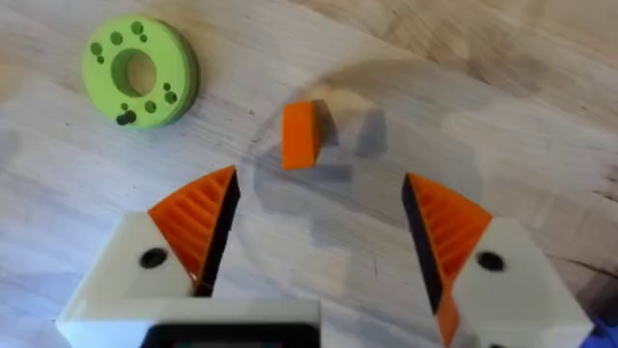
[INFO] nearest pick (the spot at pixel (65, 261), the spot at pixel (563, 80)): spot at pixel (563, 80)
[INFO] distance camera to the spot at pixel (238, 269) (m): 0.329
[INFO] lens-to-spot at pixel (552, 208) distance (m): 0.298
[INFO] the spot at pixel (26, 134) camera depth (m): 0.316
